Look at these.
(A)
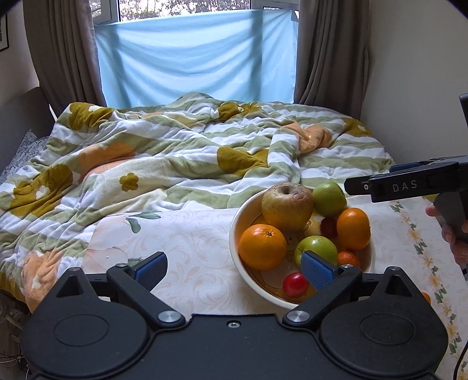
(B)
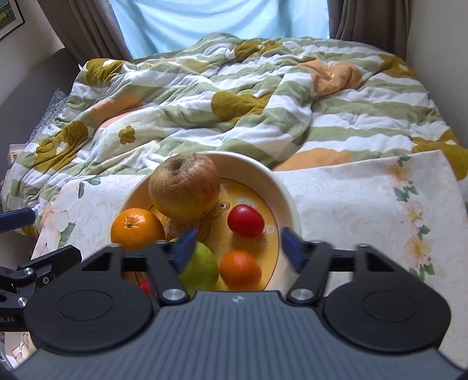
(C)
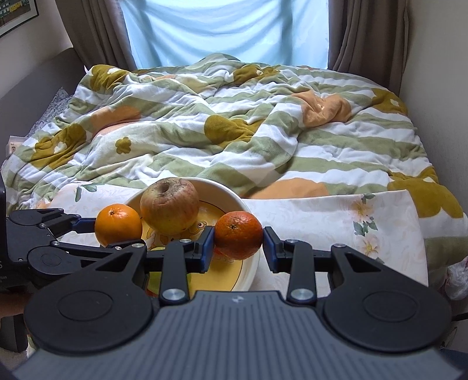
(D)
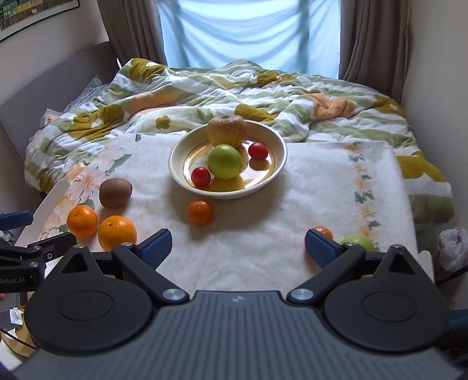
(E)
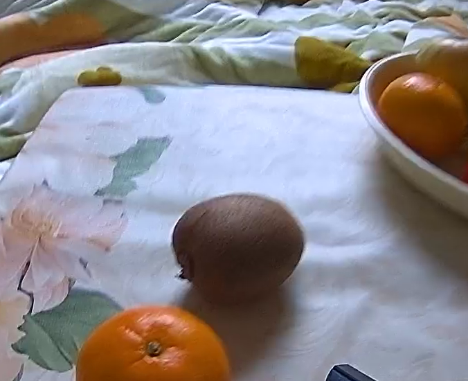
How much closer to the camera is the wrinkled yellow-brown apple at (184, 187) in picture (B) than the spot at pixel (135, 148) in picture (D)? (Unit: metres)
0.267 metres
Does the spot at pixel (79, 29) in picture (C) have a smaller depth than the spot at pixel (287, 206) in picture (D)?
no
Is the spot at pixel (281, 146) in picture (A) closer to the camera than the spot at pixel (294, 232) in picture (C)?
no
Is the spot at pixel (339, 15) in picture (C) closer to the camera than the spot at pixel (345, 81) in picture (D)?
yes
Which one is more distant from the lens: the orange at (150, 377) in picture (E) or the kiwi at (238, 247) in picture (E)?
the kiwi
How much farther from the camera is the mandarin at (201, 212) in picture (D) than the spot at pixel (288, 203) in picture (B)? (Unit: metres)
0.098 metres
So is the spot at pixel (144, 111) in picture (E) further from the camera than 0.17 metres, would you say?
yes
